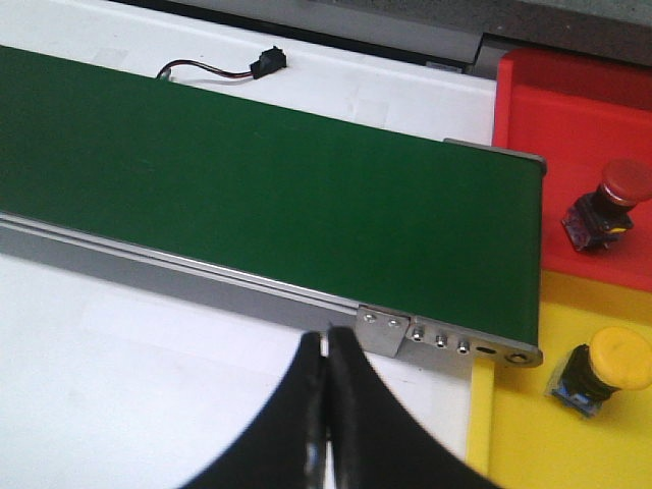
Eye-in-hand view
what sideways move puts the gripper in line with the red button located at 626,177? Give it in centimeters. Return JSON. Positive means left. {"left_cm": -21.2}
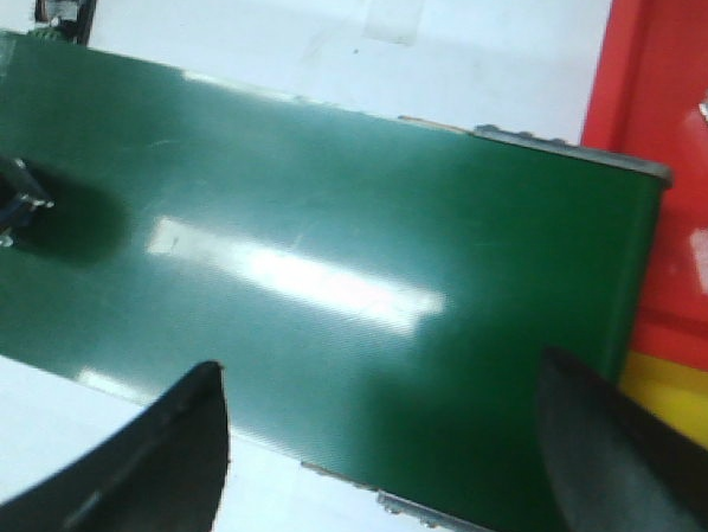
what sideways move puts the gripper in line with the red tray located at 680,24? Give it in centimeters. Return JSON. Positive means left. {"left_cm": -15.5}
